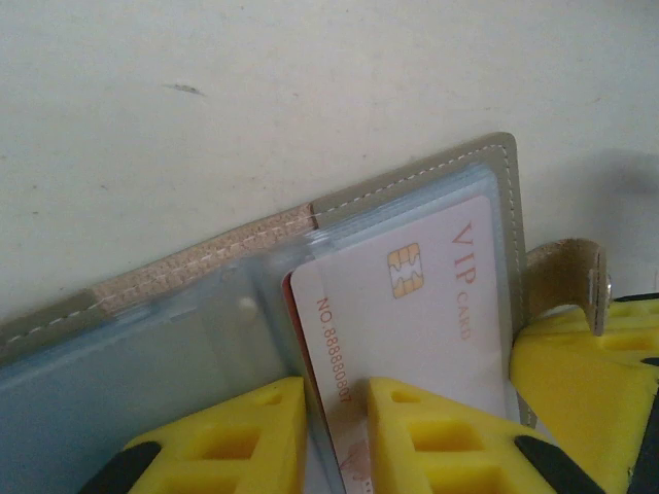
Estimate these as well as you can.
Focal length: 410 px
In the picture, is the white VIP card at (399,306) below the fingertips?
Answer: No.
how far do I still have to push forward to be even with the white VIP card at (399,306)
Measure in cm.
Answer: Roughly 1.0 cm ahead of the tips.
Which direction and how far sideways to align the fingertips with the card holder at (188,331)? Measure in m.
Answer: Looks like 0.029 m to the left.
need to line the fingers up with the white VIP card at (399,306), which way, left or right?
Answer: For the white VIP card at (399,306), it's right.
